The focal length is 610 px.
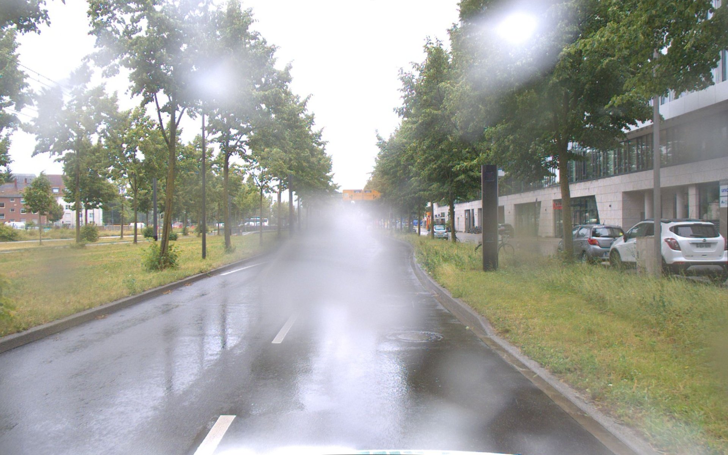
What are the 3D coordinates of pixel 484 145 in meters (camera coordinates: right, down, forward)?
(4.63, -3.04, 24.78)

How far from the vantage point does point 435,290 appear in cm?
1517

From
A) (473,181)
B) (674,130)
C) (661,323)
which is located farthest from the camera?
(674,130)

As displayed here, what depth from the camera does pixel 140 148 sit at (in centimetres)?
4670

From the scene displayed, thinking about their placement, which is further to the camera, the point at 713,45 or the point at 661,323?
the point at 661,323

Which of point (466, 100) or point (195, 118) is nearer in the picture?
point (466, 100)

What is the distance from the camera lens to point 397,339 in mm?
8063

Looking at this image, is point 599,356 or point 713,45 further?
point 713,45

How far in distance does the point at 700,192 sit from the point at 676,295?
29720 millimetres

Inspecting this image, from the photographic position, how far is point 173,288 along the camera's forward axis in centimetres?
1372

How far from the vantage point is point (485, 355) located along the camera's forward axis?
7.31 metres

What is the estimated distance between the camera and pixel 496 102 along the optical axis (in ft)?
53.6

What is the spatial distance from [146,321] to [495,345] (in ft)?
16.8

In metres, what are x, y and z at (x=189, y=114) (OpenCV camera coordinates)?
(-5.78, -3.34, 19.62)

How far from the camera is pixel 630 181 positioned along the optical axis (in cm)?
4250

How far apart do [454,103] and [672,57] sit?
295 inches

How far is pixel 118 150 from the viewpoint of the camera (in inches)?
1802

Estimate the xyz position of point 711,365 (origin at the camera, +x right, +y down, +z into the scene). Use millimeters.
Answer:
(3403, 1346, 6106)

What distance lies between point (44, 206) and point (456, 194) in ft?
131

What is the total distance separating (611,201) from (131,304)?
4124cm

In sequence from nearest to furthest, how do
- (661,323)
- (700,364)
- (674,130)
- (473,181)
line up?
1. (700,364)
2. (661,323)
3. (473,181)
4. (674,130)

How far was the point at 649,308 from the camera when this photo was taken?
28.7 ft

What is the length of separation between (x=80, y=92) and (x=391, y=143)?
22334mm
